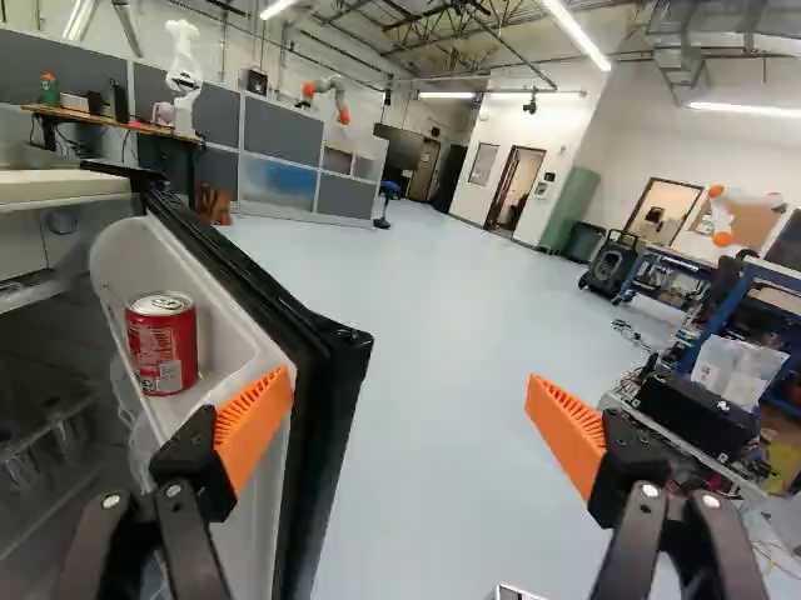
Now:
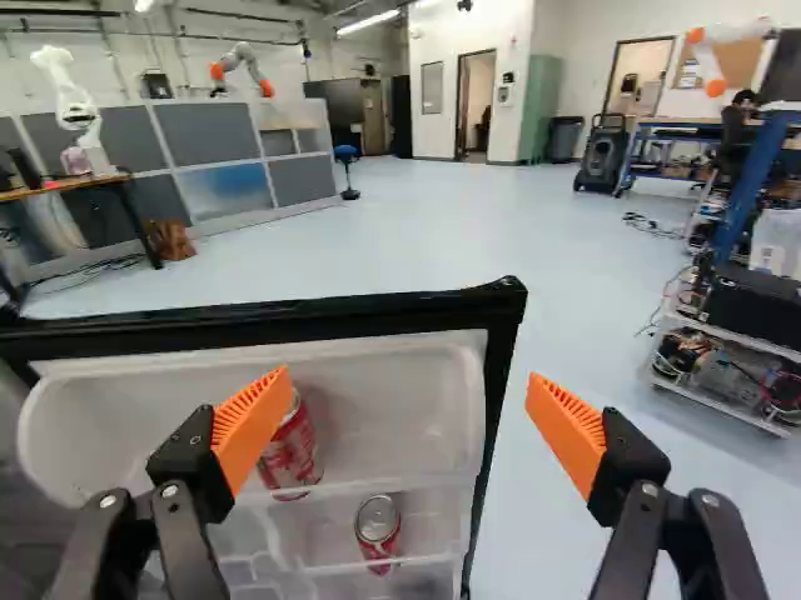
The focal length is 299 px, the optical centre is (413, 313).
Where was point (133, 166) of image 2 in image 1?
[209, 136]
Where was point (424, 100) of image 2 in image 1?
[473, 171]
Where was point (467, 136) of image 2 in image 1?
[501, 212]
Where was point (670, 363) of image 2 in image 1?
hidden
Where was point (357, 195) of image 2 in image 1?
[387, 226]
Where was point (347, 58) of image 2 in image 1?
[419, 116]
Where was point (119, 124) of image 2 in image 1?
[212, 100]
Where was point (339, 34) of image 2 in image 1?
[420, 96]
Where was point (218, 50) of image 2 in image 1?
[314, 72]
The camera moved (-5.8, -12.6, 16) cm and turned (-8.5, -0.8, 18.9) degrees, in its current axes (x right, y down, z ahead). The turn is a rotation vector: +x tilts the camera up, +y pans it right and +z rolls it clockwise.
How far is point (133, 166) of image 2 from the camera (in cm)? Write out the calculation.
Match in image 1: (209, 136)
Lens distortion: too large to triangulate
Estimated depth: about 254.0 cm
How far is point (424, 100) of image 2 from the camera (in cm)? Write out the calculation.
Match in image 1: (473, 171)
Lens distortion: small
Corrected for the turn = (473, 171) rotated by (8.5, 0.8, -18.9) degrees = (421, 98)
Parallax in x = 421 - 424 = -3 px, too small to triangulate
Estimated depth: about 692.1 cm
